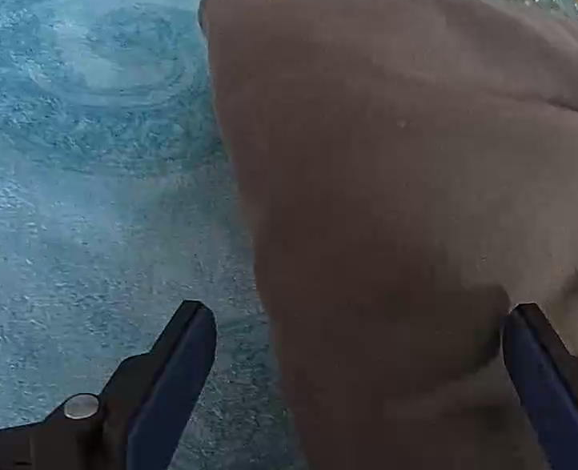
distance from the surface at column 430, row 114 to the folded dark grey sweatshirt at pixel column 426, row 173? (Unit: mm) Number only.
19
Camera-wise, the surface at column 100, row 264 or the folded dark grey sweatshirt at pixel column 426, row 173, which is closer?
folded dark grey sweatshirt at pixel column 426, row 173
The surface at column 430, row 272 is how far from the surface at column 527, row 183? (Unit: mm) Number only.
42
